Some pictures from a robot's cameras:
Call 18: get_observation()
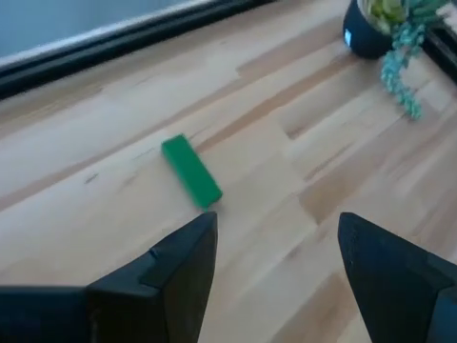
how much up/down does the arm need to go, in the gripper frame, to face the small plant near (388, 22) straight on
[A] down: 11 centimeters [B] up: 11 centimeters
[B] up: 11 centimeters
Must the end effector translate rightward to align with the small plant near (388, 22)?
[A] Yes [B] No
[A] Yes
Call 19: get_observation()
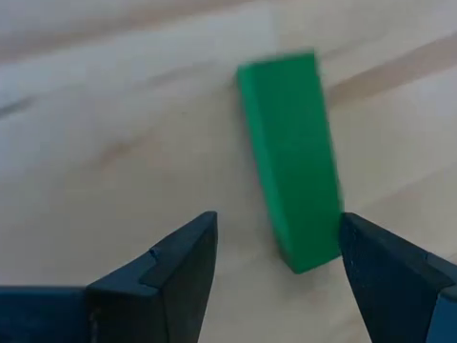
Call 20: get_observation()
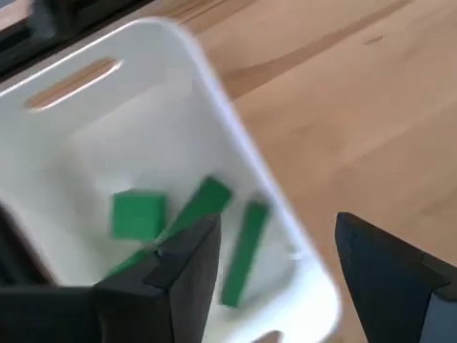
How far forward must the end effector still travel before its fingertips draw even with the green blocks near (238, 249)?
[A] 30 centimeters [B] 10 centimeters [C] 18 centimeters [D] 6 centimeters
[B] 10 centimeters
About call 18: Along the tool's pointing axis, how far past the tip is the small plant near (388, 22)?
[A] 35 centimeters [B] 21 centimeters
[A] 35 centimeters
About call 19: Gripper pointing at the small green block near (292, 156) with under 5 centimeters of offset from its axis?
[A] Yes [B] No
[A] Yes
